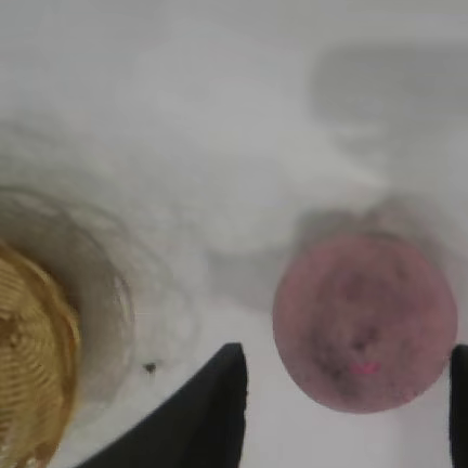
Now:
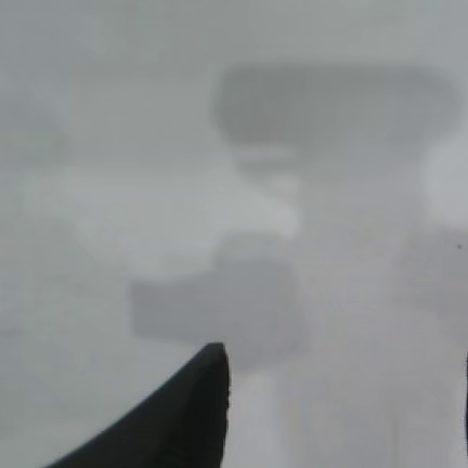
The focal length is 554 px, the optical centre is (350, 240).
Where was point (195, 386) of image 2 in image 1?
on the gripper
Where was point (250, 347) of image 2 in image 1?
out of view
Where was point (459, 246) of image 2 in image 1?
out of view
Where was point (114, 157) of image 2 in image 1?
out of view
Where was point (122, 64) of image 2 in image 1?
out of view
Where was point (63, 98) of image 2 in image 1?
out of view
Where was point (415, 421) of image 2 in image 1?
out of view
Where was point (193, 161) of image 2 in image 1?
out of view
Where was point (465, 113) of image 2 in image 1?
out of view
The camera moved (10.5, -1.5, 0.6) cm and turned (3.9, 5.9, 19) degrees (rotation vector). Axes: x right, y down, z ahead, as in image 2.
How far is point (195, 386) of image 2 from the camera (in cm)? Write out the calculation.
In image 1: it moves with the camera, so can't triangulate
Depth ≈ 9.8 cm
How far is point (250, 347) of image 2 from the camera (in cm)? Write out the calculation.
In image 1: out of view, so can't triangulate
Depth ≈ 19.7 cm
